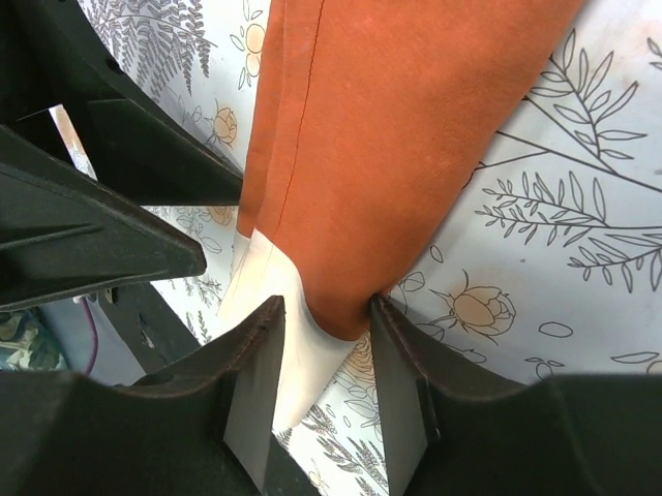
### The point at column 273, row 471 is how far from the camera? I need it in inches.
about 9.9 inches

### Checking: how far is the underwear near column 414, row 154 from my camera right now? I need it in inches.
about 4.4 inches

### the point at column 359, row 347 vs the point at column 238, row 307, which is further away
the point at column 238, row 307

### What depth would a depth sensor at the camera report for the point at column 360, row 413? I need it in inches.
about 7.0 inches

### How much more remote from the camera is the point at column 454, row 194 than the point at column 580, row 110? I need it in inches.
about 1.0 inches

